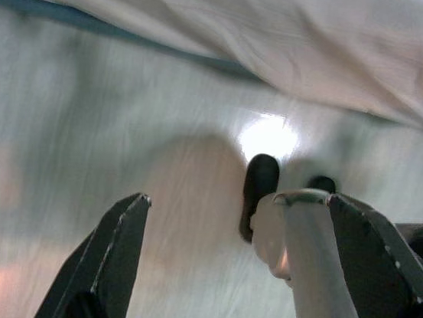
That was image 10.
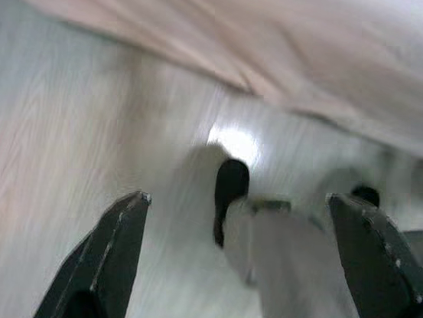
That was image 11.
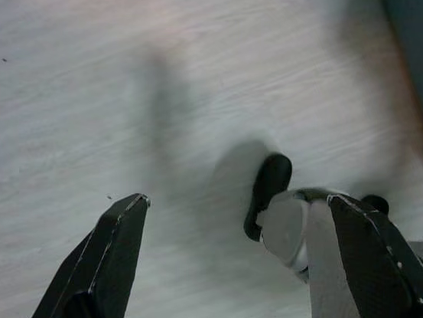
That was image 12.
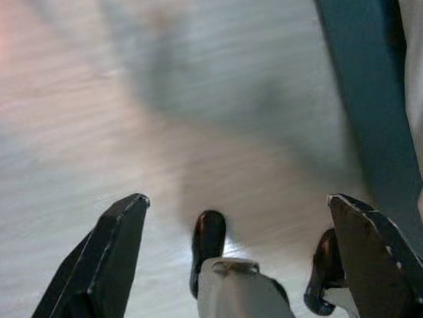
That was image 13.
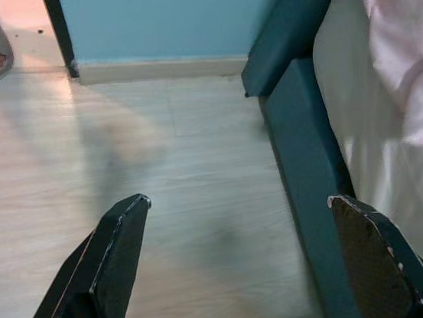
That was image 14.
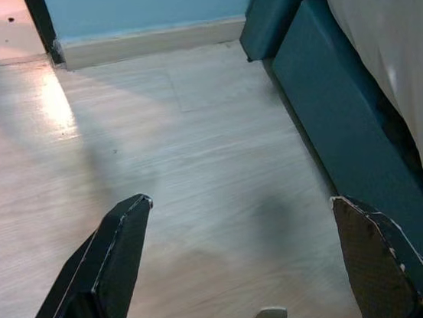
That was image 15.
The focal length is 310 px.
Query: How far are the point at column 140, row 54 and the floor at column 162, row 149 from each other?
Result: 26.6 cm
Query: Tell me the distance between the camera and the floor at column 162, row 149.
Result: 67.3 cm
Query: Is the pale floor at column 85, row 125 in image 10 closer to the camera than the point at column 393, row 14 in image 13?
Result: no
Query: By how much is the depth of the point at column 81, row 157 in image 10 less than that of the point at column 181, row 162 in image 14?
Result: 15.4 cm
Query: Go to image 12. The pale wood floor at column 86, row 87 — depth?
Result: 66.3 cm
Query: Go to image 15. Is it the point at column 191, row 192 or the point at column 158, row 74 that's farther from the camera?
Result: the point at column 158, row 74
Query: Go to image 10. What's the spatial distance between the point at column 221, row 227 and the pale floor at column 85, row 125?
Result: 34.9 cm
